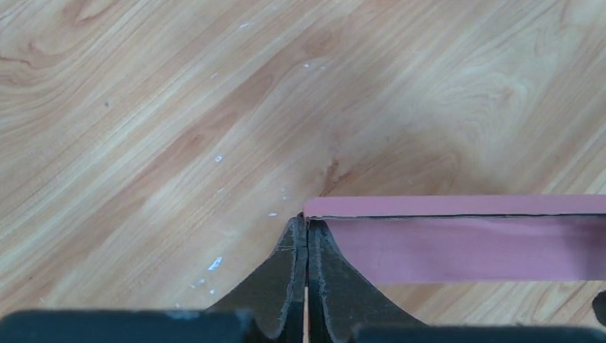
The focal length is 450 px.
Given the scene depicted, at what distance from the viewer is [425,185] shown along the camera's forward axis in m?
0.238

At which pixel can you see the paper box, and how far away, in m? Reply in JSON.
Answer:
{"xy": [485, 247], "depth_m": 0.152}

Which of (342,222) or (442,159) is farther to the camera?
(442,159)

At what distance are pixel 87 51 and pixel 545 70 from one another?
25.3cm

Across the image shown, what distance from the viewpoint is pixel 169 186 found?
0.229 meters

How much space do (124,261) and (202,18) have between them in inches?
5.29

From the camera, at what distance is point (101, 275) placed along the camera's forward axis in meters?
0.221

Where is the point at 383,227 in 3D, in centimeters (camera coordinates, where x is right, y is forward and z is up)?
(2.7, 15.0, -1.9)

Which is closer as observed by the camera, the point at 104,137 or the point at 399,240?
the point at 399,240

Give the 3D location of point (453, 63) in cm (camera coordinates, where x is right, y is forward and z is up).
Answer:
(8.5, 24.9, 6.1)

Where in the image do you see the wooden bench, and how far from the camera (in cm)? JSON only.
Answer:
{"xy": [123, 79], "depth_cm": 23.6}

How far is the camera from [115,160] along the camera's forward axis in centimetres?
23.0

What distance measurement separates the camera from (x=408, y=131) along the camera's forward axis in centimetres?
24.2

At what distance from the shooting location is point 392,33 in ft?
0.819

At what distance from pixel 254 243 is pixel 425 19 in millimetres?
157

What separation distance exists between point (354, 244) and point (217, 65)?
5.42 inches

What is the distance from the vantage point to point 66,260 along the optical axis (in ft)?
0.725

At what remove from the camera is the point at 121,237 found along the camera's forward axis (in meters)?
0.224
